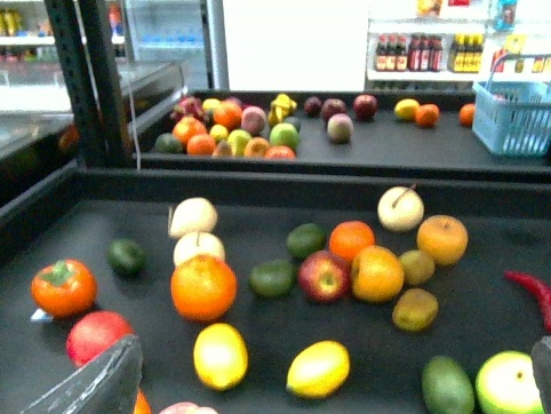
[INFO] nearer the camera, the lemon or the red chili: The lemon.
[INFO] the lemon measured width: 89 mm.
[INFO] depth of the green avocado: 528 mm.
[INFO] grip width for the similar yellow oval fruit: 71 mm.
